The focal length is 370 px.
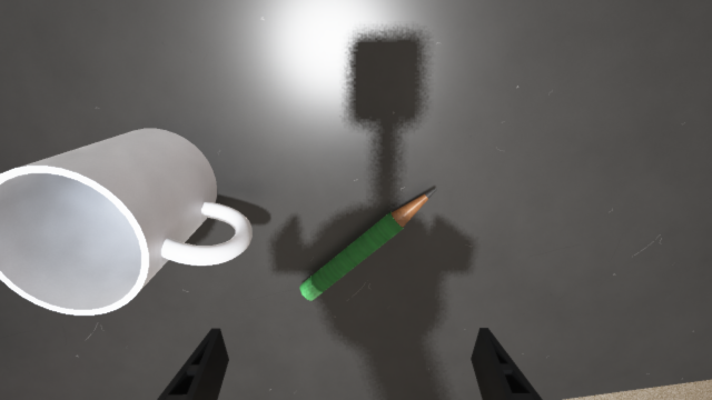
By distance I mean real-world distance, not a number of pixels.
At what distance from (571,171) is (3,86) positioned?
1.219ft

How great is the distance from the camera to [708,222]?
26.6 cm

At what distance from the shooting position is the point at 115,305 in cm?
17.8

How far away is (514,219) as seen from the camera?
0.865 feet

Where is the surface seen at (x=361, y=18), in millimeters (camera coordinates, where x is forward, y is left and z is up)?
(216, -3, 108)

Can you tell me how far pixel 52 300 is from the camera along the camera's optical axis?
180 mm

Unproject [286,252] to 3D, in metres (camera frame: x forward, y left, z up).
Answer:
(0.272, 0.052, -0.039)

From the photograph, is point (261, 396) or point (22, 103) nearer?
point (22, 103)

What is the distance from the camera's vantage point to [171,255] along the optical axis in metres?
0.181

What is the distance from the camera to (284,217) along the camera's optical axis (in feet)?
0.858

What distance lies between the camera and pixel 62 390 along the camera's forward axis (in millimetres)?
318

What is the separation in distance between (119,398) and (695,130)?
492 mm

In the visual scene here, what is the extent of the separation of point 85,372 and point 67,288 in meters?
0.178

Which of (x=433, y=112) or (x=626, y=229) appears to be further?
(x=626, y=229)

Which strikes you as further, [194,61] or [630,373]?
[630,373]

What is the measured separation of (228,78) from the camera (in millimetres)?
228

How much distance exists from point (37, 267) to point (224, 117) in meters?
0.127
